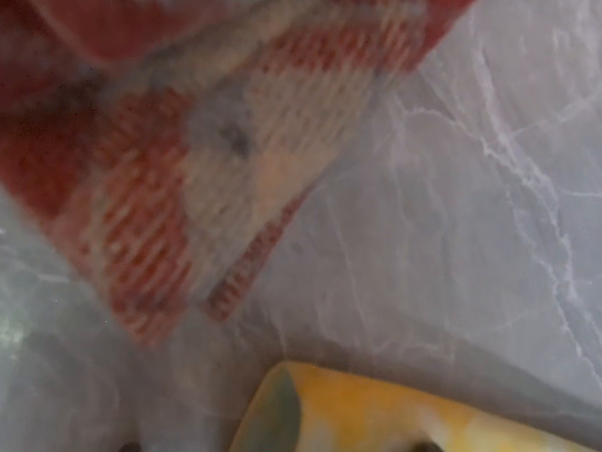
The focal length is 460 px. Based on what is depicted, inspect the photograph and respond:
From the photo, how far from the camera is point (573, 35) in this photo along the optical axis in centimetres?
12.1

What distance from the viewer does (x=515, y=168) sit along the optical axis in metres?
0.120

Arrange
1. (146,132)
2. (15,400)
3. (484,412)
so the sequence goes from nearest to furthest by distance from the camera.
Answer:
1. (146,132)
2. (15,400)
3. (484,412)

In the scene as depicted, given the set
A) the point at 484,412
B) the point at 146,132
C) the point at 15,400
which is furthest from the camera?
the point at 484,412

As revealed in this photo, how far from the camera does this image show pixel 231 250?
0.218ft

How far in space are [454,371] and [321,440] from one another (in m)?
0.044

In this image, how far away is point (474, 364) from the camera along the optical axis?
0.122m

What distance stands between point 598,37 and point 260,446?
0.419 feet

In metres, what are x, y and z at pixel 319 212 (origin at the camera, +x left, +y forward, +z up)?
(-0.004, 0.105, 0.003)

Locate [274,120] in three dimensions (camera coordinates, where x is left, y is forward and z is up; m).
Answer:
(0.004, 0.067, 0.015)

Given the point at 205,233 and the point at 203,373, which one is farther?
the point at 203,373

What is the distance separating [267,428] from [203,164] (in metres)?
0.060

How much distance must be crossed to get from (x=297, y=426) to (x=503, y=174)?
0.076 meters

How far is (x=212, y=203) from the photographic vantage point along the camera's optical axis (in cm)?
6.2

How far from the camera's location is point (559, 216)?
0.412 ft

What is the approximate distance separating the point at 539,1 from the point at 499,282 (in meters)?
0.067

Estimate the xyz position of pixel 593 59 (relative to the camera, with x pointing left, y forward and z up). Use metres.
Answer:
(-0.077, 0.124, 0.041)

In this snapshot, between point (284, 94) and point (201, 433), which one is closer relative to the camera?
point (284, 94)

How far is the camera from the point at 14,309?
0.088 meters

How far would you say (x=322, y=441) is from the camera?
94 millimetres

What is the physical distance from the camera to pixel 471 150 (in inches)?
4.55

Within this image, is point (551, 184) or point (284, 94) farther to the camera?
point (551, 184)

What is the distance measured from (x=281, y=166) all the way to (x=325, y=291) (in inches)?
1.79
